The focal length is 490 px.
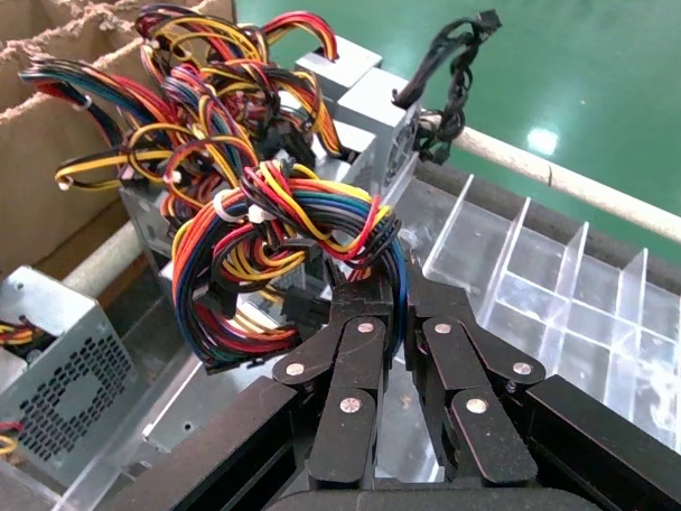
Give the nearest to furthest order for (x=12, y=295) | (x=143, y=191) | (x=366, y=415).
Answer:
(x=366, y=415) < (x=12, y=295) < (x=143, y=191)

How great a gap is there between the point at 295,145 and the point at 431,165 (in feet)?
0.99

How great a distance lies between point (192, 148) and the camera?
27.8 centimetres

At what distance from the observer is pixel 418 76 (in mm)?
472

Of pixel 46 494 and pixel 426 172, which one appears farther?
pixel 426 172

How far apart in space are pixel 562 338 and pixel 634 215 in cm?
20.1

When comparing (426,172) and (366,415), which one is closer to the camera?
(366,415)

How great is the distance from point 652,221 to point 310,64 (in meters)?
0.42

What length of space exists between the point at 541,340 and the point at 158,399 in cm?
37.7

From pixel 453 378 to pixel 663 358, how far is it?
0.53m

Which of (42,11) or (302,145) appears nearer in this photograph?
(302,145)

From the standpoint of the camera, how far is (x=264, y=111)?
42.0 centimetres

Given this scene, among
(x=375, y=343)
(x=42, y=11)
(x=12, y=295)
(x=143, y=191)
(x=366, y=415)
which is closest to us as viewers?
(x=366, y=415)

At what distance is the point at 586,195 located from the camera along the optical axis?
571 millimetres

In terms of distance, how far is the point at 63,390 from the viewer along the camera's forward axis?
30.1 centimetres

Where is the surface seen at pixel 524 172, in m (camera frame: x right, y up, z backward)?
(0.225, 0.102, -0.587)

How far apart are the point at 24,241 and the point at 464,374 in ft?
1.40

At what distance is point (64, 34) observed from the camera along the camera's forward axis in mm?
481

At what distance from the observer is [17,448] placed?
0.29m

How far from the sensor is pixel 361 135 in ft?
1.47

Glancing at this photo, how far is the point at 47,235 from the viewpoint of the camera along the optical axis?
433 millimetres

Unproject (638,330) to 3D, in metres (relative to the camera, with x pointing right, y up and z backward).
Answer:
(0.330, -0.083, -0.522)

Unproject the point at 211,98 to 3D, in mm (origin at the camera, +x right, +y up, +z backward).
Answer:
(-76, 93, -293)
